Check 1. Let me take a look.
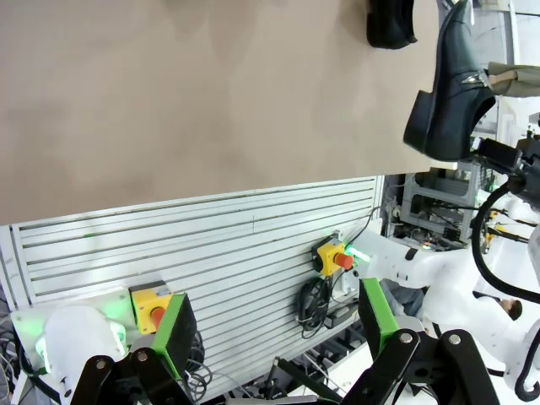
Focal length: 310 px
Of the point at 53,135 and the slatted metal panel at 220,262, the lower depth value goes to the point at 53,135.
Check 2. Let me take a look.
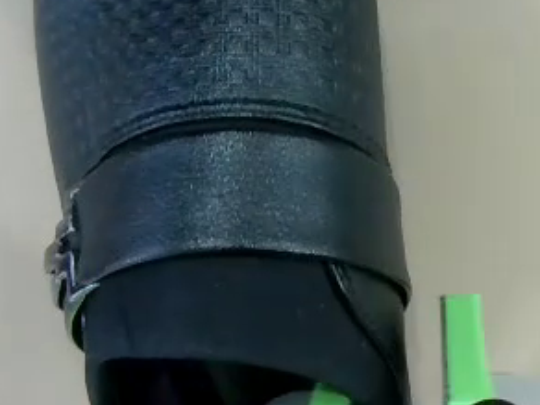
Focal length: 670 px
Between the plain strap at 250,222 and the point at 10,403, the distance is 18 cm.
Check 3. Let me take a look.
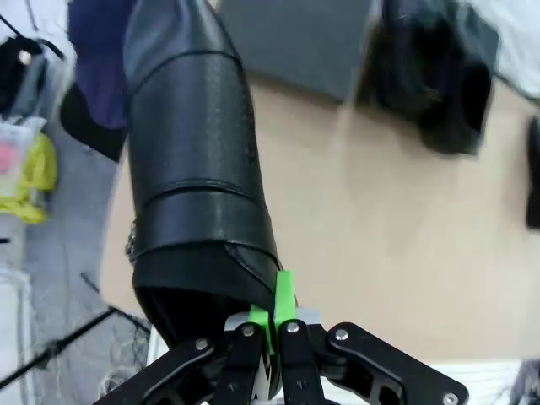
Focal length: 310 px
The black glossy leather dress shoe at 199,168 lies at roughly 12 cm from the camera.
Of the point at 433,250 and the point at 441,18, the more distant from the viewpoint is the point at 433,250.
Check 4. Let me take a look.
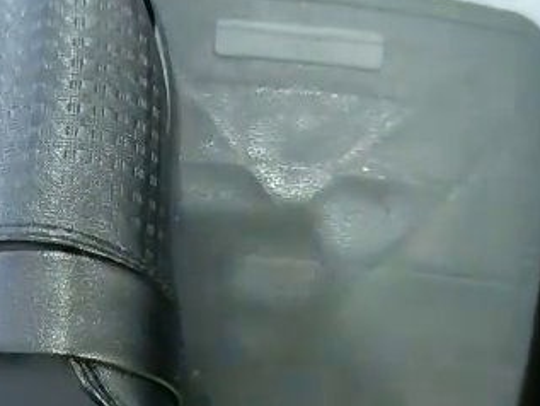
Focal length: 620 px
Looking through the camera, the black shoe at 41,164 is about 12 cm away.
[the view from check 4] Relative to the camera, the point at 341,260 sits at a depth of 23 cm.
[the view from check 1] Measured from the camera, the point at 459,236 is 225 cm away.
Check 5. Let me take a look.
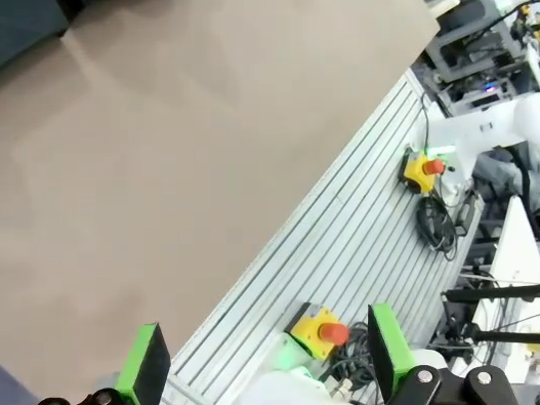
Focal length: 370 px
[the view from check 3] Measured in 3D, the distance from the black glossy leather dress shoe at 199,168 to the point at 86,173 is 143 cm.
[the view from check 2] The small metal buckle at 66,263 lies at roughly 13 cm from the camera.
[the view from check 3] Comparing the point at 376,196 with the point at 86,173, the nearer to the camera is the point at 376,196.
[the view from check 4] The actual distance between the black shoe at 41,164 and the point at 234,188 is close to 11 cm.
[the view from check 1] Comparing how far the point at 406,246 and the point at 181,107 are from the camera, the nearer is the point at 181,107.
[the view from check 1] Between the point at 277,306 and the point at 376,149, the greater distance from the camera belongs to the point at 277,306.
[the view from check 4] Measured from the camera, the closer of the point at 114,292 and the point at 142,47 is the point at 114,292.
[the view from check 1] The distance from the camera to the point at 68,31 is 25 cm.
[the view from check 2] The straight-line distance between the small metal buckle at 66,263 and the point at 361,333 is 6 cm.
